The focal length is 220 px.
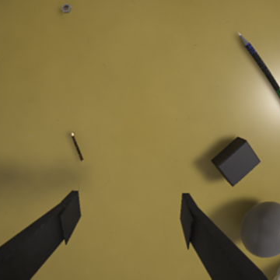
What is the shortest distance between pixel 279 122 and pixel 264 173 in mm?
64

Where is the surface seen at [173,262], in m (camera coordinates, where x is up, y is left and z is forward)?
(-0.160, -0.043, 0.259)

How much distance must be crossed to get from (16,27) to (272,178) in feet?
1.167

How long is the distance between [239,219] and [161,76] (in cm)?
19.4

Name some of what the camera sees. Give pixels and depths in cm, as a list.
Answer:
- ball (267, 229): 18.8 cm
- block (236, 160): 20.9 cm
- nut (65, 6): 20.4 cm
- bolt (76, 145): 23.0 cm
- pen (272, 82): 21.2 cm

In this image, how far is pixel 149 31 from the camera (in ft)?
0.696

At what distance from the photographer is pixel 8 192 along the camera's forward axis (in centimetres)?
24.6

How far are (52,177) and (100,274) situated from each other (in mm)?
150

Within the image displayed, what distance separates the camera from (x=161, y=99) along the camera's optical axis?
224 mm

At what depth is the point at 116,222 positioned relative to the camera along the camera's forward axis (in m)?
0.249

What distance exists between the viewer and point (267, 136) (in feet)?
0.752

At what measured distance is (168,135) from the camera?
0.231m

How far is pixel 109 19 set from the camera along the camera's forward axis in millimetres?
210

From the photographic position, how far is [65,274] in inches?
10.53

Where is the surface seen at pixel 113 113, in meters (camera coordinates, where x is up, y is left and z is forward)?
(0.028, 0.028, 0.228)
